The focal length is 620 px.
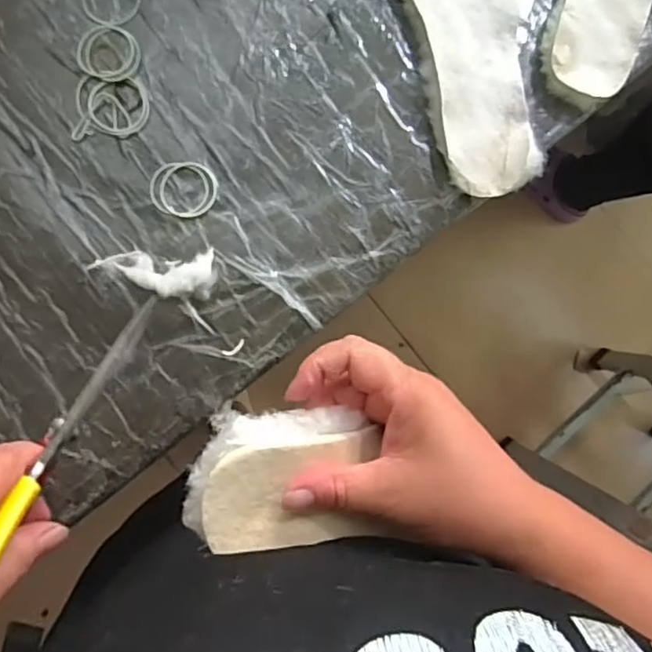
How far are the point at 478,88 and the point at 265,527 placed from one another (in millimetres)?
342

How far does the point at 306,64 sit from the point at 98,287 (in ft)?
0.744

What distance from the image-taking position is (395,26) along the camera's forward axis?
46.0 centimetres

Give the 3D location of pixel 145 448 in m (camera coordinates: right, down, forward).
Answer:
(-0.129, 0.086, 0.457)

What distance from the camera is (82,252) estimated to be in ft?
1.486

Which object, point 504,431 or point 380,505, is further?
point 504,431

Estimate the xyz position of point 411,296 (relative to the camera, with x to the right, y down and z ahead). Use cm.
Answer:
(16.9, -6.0, 121.7)

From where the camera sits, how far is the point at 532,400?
1.254m

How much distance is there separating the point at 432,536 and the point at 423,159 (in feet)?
0.943

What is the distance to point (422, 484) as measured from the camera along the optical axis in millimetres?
281

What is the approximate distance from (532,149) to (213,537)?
1.104 ft

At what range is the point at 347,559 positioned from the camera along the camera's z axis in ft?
0.891

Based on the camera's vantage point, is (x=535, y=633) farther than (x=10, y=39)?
No

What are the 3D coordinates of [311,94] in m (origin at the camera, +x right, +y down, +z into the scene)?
(-0.011, -0.177, 0.460)

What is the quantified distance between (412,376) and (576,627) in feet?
0.396

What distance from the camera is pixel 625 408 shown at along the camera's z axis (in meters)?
1.273

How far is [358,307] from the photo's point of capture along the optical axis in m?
1.177

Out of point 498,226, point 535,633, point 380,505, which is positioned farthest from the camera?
point 498,226

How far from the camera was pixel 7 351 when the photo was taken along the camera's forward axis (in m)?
0.453

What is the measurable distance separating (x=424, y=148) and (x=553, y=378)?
923 millimetres

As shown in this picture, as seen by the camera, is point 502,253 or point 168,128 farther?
point 502,253

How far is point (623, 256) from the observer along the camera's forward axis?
1261 millimetres

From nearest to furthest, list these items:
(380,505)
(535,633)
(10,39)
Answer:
(535,633) < (380,505) < (10,39)
